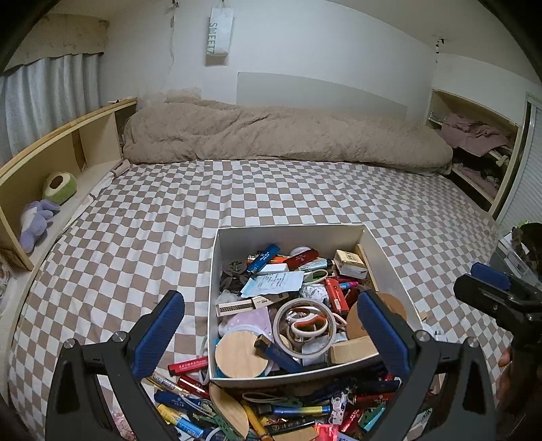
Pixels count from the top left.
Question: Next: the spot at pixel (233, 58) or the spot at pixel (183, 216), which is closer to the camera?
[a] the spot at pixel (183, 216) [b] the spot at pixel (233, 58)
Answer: a

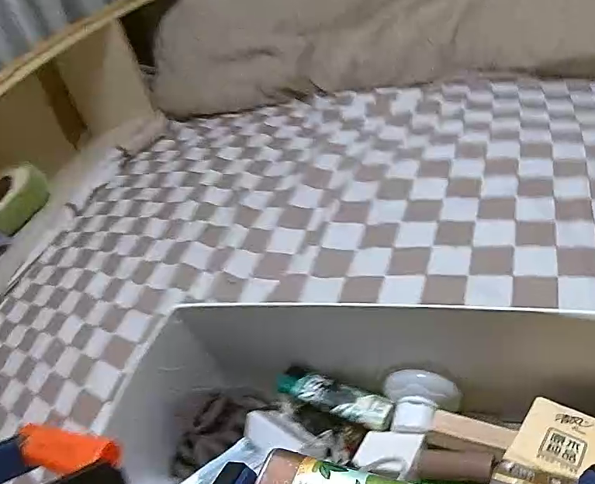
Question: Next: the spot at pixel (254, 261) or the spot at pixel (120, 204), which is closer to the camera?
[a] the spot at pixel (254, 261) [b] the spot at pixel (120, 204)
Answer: a

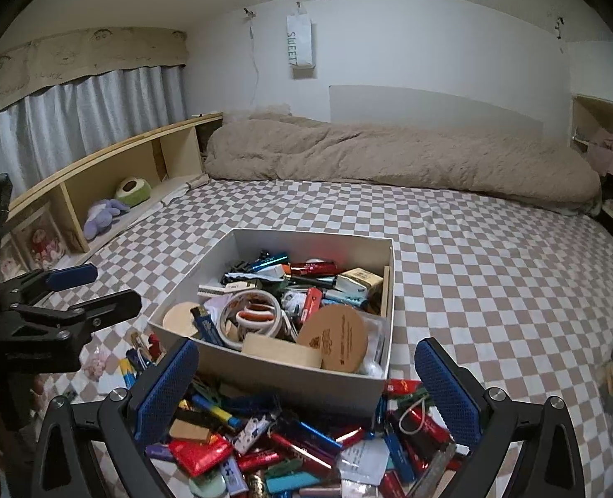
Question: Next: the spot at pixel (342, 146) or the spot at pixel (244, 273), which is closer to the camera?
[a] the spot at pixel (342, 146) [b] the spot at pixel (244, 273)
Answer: b

